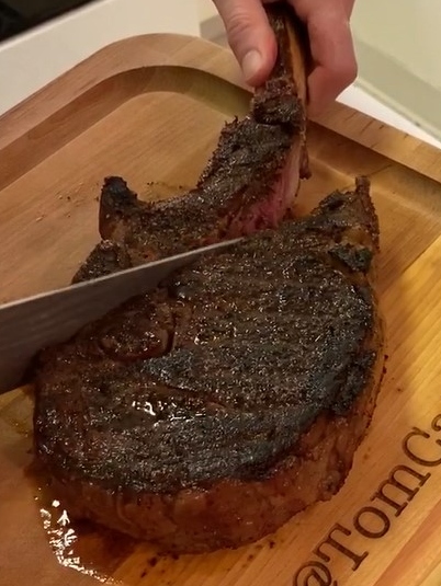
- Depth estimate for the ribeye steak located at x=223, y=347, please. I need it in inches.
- 26.0 inches
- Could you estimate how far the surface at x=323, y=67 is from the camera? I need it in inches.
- 31.3 inches
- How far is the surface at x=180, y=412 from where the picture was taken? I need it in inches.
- 25.3 inches
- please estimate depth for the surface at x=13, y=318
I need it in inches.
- 26.1 inches
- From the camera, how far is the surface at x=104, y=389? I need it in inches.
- 25.9 inches
